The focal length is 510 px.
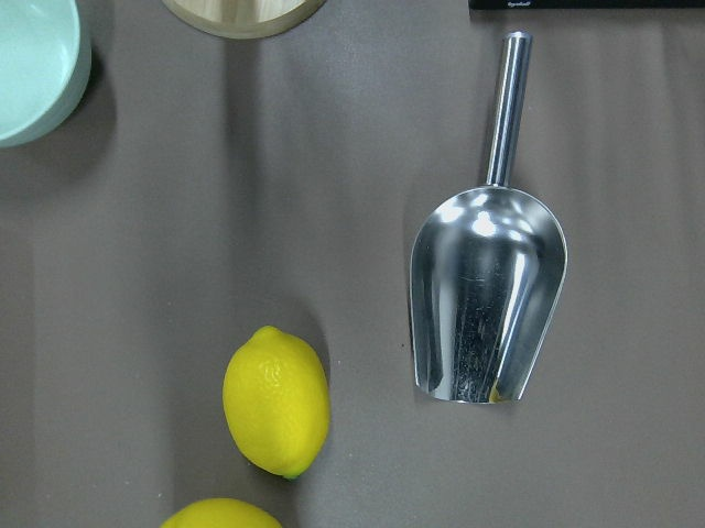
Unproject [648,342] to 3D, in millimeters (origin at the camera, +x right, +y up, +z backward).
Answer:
(205, -56, -353)

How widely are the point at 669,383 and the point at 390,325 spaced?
0.20 meters

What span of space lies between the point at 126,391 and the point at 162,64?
23.2 cm

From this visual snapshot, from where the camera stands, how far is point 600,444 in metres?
0.35

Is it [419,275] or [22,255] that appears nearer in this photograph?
[419,275]

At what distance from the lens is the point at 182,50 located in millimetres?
363

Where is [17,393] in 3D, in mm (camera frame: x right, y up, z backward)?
(-234, -91, -353)

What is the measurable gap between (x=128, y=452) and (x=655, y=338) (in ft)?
1.23

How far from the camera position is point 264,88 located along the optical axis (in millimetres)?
362

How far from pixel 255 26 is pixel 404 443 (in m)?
0.31

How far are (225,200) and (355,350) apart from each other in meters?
0.14

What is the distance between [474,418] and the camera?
13.85 inches

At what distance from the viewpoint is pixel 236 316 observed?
1.165 ft

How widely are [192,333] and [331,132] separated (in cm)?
17.2

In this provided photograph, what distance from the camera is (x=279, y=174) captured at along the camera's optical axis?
35.9 centimetres

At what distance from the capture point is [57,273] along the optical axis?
1.169 ft

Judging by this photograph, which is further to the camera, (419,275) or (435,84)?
(435,84)

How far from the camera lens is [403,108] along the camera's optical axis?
1.183 ft

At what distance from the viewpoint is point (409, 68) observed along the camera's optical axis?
0.36 metres

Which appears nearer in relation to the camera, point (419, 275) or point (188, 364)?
point (419, 275)

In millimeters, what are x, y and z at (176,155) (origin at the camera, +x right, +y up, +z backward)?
(-125, 75, -360)
